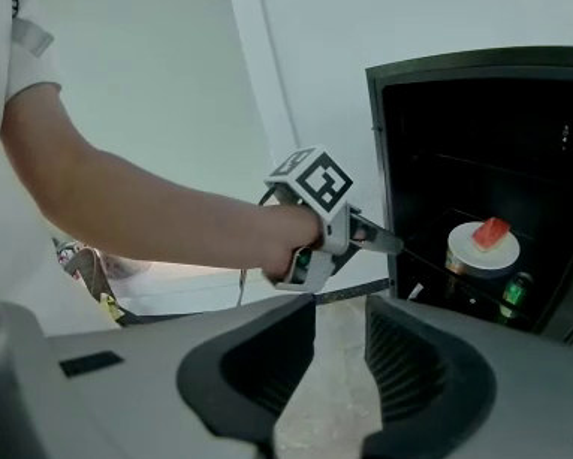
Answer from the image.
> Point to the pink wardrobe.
This image doesn't seem to have a pink wardrobe in it.
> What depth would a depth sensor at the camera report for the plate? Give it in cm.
Around 36.2 cm.
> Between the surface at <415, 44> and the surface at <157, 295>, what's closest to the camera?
The surface at <415, 44> is closest.
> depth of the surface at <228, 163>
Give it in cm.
Roughly 92.4 cm.
